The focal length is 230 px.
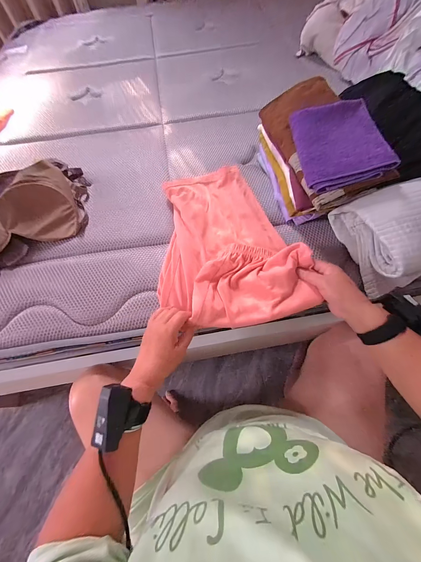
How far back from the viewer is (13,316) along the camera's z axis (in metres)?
0.433

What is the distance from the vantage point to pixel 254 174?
57.5 centimetres

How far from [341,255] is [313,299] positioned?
13.2 centimetres

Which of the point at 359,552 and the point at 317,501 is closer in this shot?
the point at 359,552

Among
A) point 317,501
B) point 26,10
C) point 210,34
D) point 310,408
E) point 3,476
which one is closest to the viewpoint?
point 317,501

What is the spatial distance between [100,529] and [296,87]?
754 mm

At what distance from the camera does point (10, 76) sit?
81.9cm

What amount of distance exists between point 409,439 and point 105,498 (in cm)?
42.1

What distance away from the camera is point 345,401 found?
41.4cm

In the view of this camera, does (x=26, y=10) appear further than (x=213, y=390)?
Yes

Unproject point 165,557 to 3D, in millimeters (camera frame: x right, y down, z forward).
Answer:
(-40, 246, 202)

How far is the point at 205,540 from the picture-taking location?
20.6 centimetres

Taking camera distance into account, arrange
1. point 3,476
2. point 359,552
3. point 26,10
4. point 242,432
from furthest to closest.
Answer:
point 26,10 > point 3,476 > point 242,432 > point 359,552

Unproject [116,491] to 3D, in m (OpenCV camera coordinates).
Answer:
(-0.116, 0.259, 0.280)

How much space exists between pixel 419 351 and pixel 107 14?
1.587 metres

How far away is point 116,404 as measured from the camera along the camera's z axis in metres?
0.277

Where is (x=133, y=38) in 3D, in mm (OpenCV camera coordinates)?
(-306, -966, 904)

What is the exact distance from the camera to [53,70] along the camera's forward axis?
836mm

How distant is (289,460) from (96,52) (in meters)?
1.379

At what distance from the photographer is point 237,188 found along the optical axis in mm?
531

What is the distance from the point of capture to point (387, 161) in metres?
0.367

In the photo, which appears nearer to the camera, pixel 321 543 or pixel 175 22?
pixel 321 543

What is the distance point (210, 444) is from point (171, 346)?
0.169m
